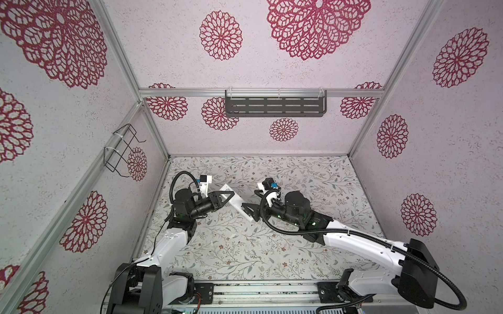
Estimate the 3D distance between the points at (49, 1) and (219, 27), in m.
0.49
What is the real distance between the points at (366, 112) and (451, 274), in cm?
78.9
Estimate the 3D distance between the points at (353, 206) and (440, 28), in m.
0.77
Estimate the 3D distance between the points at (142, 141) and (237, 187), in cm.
51.6
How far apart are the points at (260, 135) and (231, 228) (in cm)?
57.2
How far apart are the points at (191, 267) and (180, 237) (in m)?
0.32
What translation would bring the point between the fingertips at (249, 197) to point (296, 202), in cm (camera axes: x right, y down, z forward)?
13.6, -0.5, -16.9
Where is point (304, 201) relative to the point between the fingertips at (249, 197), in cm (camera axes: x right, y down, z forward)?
15.6, -1.0, -16.8
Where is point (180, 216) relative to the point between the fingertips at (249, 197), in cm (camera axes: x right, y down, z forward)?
-23.0, 5.7, -6.1
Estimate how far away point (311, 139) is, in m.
1.20
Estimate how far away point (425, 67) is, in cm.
75.4
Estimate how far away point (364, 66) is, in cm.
87.3
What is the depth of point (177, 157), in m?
1.25
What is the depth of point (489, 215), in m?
0.56
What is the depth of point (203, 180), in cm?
74.9
